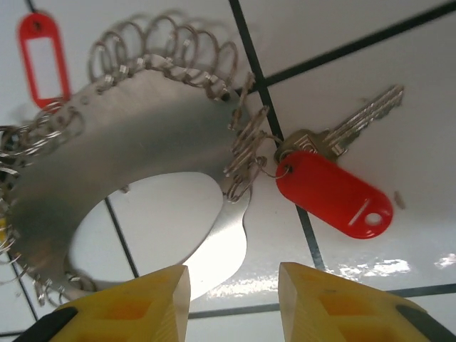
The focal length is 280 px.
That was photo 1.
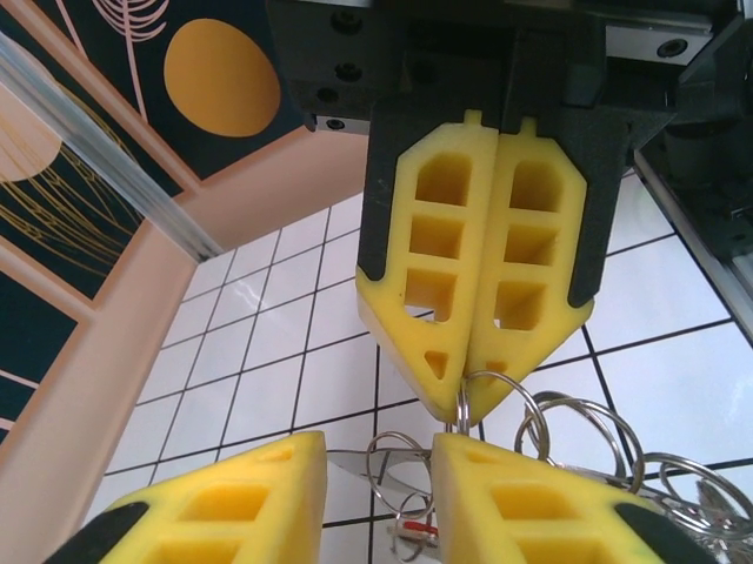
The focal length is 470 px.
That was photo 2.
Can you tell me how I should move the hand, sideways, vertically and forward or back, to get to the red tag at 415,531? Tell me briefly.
I'd say 0.029 m to the right, 0.249 m down and 0.160 m forward.
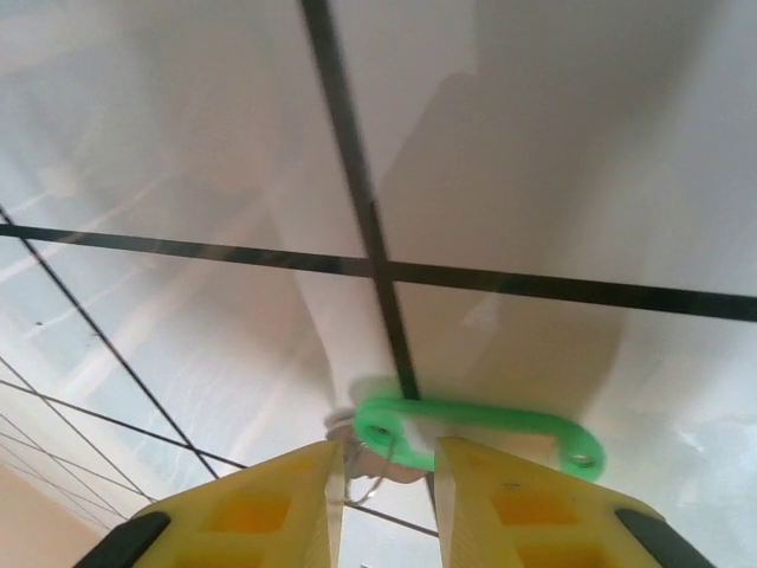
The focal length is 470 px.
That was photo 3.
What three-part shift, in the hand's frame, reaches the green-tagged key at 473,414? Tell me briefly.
It needs 0.015 m to the right, 0.014 m up and 0.002 m back.
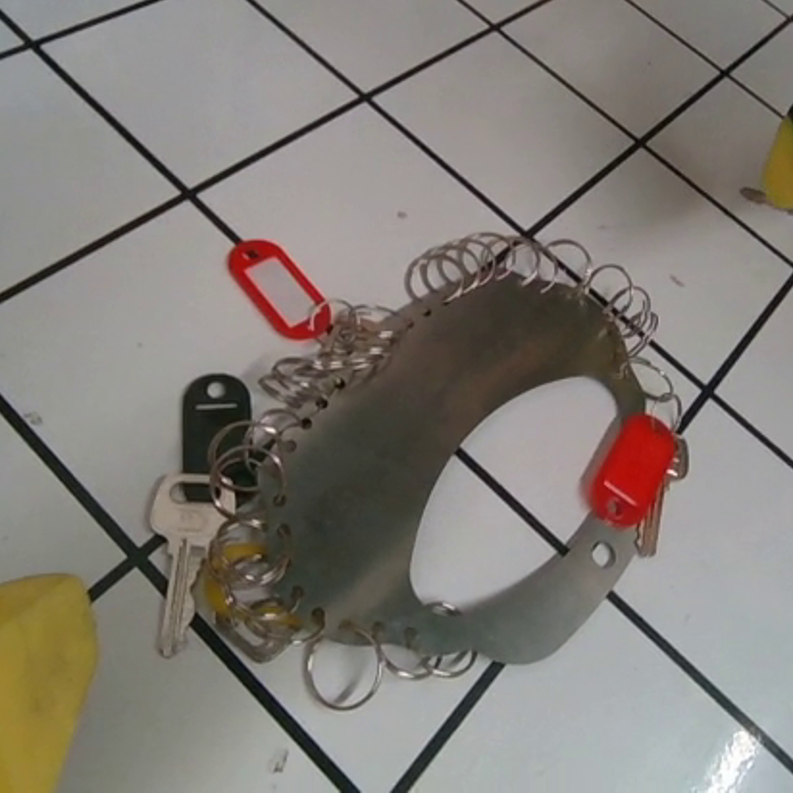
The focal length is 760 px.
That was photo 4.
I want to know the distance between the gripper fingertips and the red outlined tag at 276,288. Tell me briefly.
0.207 m away.
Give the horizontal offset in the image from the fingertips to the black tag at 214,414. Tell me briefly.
About 0.076 m to the left, I think.
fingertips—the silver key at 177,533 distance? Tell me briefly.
0.159 m from the fingertips.
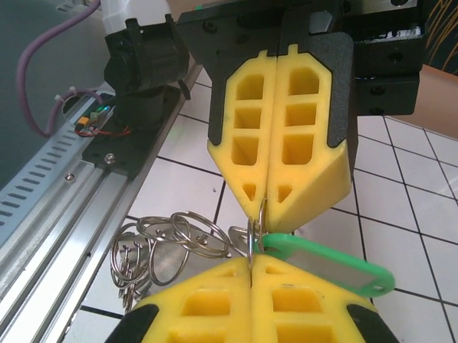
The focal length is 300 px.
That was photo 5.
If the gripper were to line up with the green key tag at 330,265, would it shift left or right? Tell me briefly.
Hmm, right.
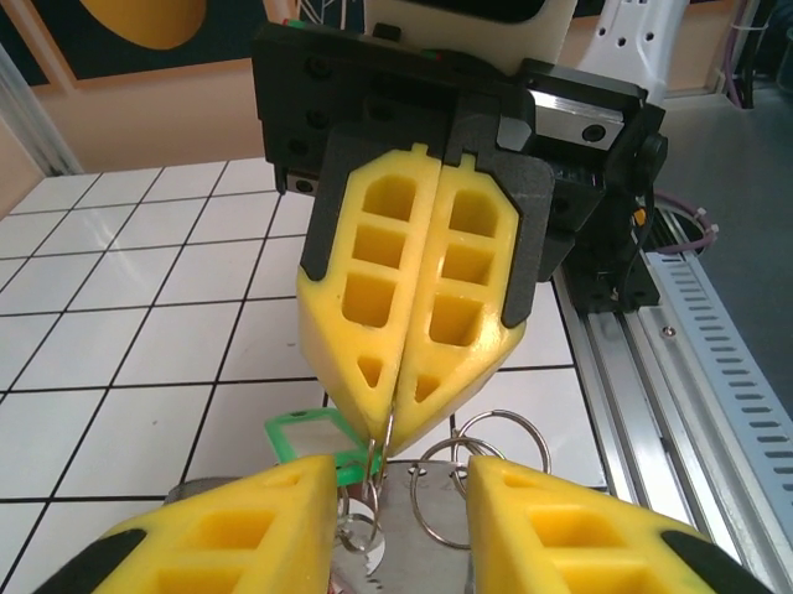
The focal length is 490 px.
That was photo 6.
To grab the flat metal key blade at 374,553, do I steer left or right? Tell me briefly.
Left!
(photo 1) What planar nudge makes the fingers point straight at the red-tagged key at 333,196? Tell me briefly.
The move is 0.039 m to the right and 0.015 m up.
